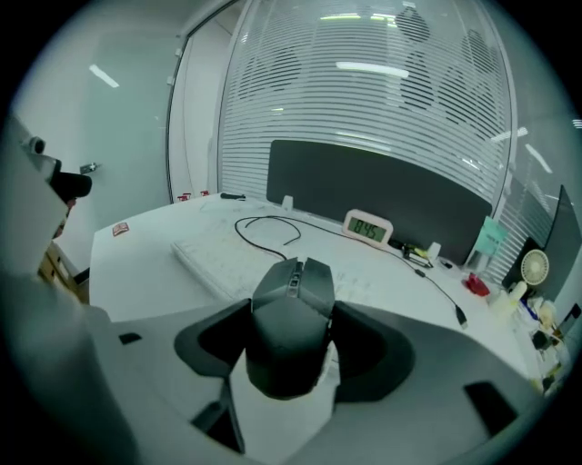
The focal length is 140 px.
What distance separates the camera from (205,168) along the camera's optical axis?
62.68 inches

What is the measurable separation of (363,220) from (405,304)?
0.243 metres

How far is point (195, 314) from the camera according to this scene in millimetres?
63

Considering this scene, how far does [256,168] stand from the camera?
568 mm

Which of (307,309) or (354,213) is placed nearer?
(307,309)

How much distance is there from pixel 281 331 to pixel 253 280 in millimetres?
130

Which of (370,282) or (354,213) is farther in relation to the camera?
(354,213)

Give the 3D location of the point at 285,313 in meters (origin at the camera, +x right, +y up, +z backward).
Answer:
(-0.005, -0.058, -0.091)

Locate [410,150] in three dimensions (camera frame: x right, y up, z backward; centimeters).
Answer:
(36.5, 25.8, -30.7)

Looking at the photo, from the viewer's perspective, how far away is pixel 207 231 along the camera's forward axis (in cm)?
31.4

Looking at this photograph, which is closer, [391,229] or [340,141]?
[391,229]

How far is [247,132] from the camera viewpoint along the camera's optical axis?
0.523 metres

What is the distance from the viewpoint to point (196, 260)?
208 mm

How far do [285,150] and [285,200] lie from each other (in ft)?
0.589

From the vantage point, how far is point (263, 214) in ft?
1.479

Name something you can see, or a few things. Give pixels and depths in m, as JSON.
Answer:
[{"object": "mouse", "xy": [291, 319], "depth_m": 0.088}, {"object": "keyboard", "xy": [214, 259], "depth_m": 0.221}]

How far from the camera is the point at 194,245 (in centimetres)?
23.4

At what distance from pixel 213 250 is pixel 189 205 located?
0.355m
